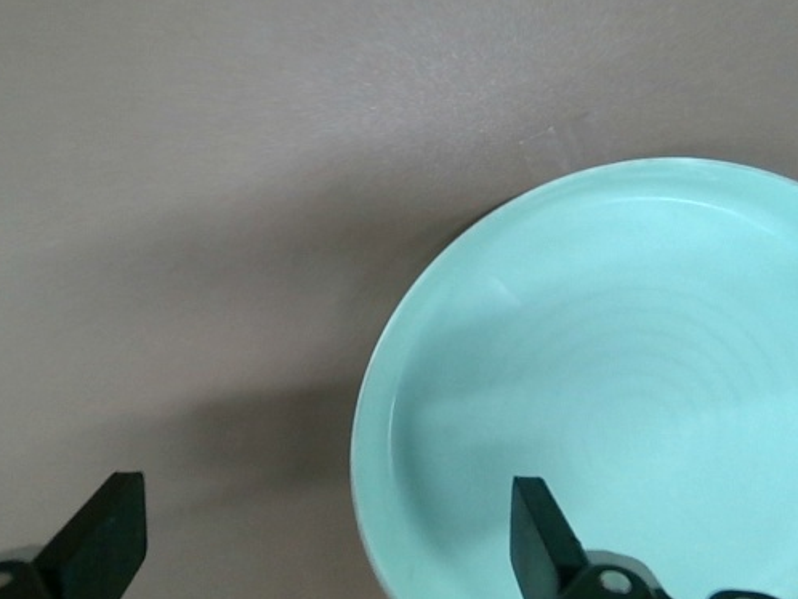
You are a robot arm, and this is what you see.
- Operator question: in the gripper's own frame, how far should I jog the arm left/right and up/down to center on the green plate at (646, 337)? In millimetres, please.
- 98 millimetres to the right and 33 millimetres up
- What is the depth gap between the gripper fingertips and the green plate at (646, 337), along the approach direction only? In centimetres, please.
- 3.4 centimetres
